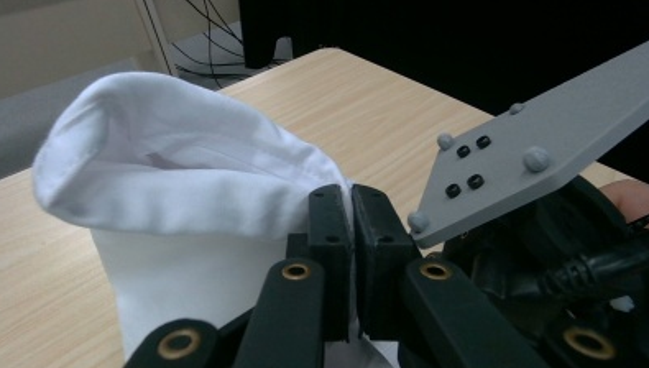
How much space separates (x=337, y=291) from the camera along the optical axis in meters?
0.08

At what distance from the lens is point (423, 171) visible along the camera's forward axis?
0.31 metres

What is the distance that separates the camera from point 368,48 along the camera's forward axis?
111.9 centimetres

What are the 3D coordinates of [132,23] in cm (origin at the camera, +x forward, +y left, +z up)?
(134.6, 73.5, 61.3)

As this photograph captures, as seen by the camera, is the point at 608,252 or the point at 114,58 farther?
the point at 114,58

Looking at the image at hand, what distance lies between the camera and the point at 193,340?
0.06 metres

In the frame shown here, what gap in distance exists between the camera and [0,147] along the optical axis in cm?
155.9

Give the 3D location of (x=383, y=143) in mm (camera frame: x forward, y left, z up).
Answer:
(339, -55, 38)

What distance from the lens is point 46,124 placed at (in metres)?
1.68

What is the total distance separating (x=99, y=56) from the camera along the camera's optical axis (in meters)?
1.33

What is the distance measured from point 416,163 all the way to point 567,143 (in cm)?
22.8

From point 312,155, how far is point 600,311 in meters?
0.10

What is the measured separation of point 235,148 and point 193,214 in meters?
0.03

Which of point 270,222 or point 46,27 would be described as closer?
point 270,222

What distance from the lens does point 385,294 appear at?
78 millimetres

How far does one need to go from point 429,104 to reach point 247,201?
314mm

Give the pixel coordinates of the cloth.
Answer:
(183,181)

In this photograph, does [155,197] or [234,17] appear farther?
[234,17]
